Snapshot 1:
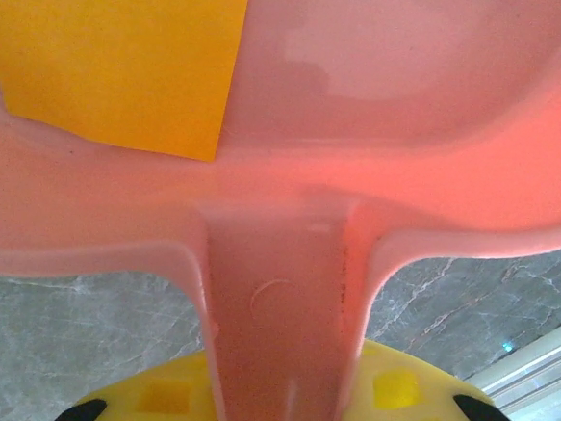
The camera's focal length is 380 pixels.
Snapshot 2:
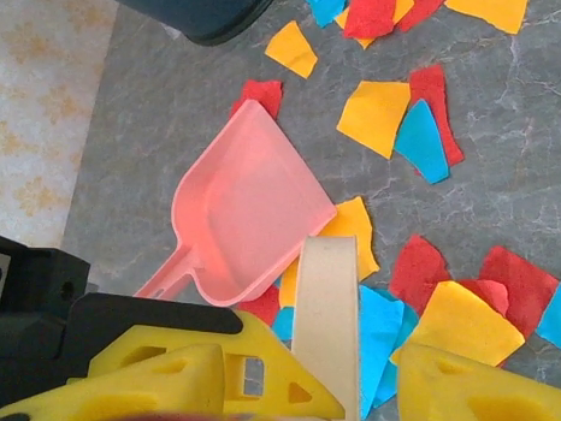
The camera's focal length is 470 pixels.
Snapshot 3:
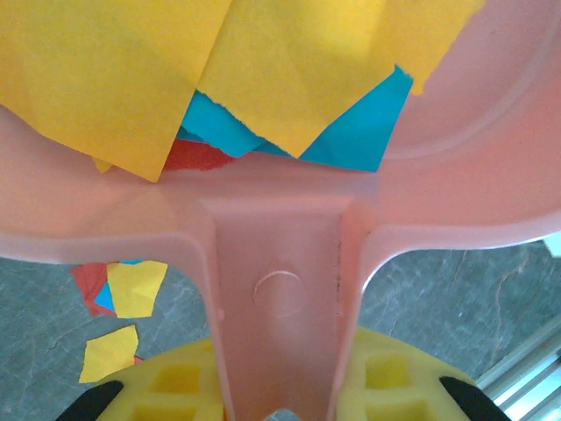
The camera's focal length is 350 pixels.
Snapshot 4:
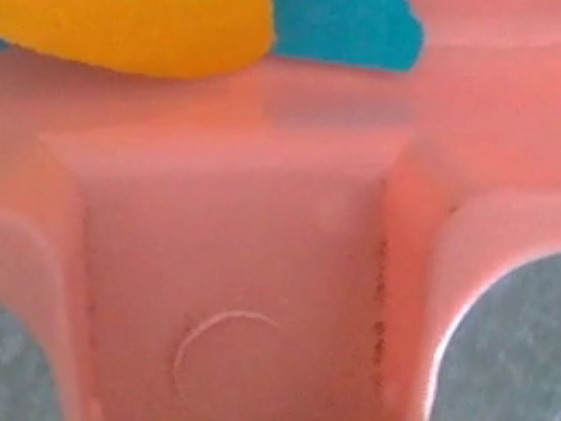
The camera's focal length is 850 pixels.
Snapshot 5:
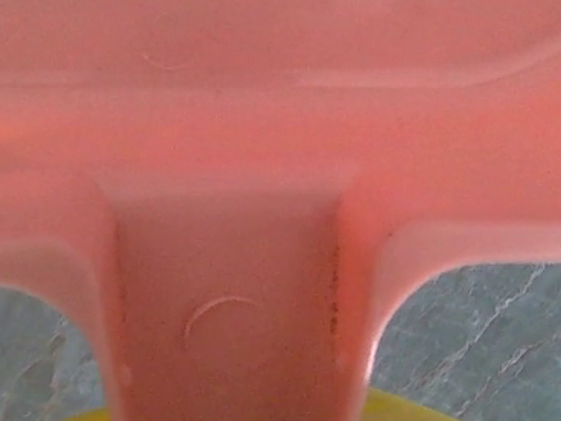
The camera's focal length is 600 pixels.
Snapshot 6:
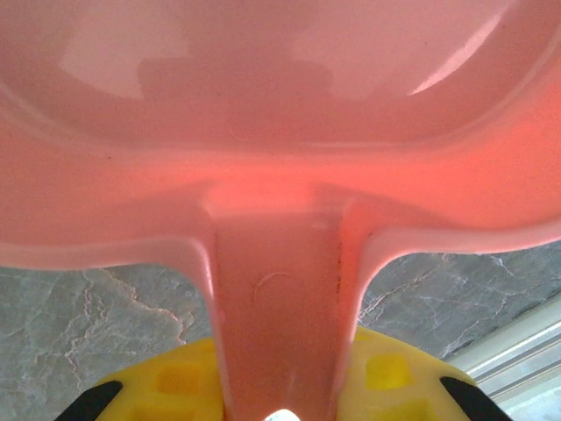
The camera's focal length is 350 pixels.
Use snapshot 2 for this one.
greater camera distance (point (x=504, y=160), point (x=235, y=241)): point (x=235, y=241)
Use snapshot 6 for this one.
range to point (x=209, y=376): 66 mm
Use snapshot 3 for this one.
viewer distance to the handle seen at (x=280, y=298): 65 mm
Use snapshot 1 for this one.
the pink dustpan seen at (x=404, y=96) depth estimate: 78 mm
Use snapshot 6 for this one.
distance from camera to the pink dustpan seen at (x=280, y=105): 76 mm
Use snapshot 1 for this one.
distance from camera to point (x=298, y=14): 72 mm
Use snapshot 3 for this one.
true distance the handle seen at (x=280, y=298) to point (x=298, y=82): 40 mm
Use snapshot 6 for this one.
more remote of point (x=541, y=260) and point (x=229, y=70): point (x=541, y=260)
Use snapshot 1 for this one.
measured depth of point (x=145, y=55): 69 mm
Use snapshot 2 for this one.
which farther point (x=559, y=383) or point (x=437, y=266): point (x=437, y=266)
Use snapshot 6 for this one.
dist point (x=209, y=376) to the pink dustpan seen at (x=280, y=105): 58 mm
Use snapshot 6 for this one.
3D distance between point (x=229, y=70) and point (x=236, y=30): 8 mm
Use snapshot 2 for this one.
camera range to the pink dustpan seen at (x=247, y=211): 400 mm
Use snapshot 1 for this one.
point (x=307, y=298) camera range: 63 mm
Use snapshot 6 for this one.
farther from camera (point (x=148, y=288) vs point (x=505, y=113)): point (x=148, y=288)
